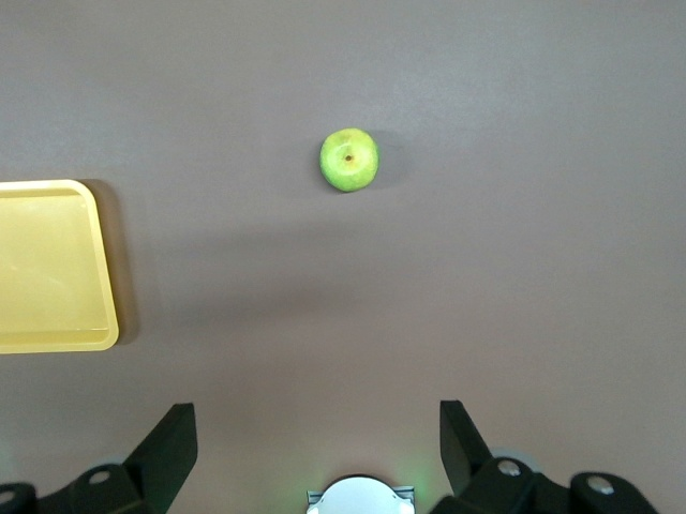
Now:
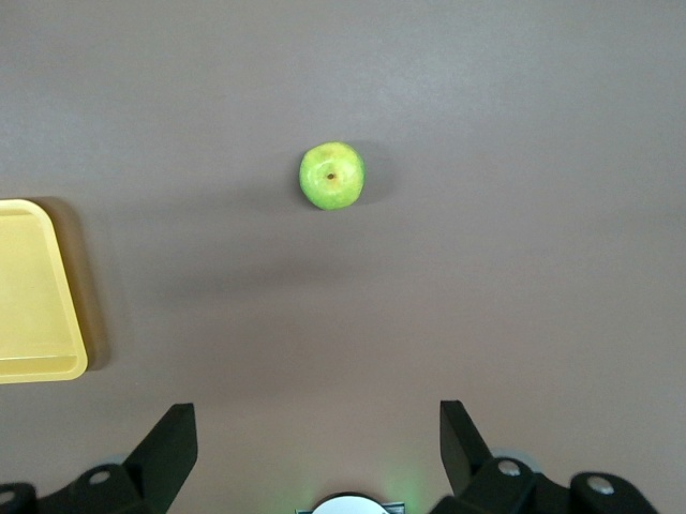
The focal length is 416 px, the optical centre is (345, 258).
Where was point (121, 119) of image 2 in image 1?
[161, 109]
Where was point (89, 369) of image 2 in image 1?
[119, 342]
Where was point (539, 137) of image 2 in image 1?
[541, 128]
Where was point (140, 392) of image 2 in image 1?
[165, 367]
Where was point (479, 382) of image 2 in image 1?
[487, 365]
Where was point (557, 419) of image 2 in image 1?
[564, 404]
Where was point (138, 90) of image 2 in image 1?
[178, 83]
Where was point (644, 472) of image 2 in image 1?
[653, 463]
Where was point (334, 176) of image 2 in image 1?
[352, 157]
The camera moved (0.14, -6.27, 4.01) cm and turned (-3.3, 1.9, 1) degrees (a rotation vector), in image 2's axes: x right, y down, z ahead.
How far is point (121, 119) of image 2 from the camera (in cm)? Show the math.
Match in image 1: (161, 109)
Lens distortion: small
Without the rotation = (161, 109) rotated by (3.3, -1.9, -1) degrees = (137, 82)
Parallax in y = 82 - 119 = -37 px
Pixels from centre = 82 - 258 = -176 px
Depth = (focal length * move down - pixels from centre * move ahead) / parallax = (416 * (-6.27) - (-176) * 4.01) / (-37) = (-2608.32 - (-705.76)) / (-37) = -1902.56 / (-37) = 51.4 cm
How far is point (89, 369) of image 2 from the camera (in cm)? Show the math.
Match in image 1: (119, 342)
Lens distortion: small
Without the rotation = (119, 342) rotated by (3.3, -1.9, -1) degrees = (105, 323)
Parallax in y = 323 - 369 = -46 px
Pixels from centre = 323 - 258 = 65 px
Depth = (focal length * move down - pixels from centre * move ahead) / parallax = (416 * (-6.27) - 65 * 4.01) / (-46) = (-2608.32 - 260.65) / (-46) = -2868.97 / (-46) = 62.4 cm
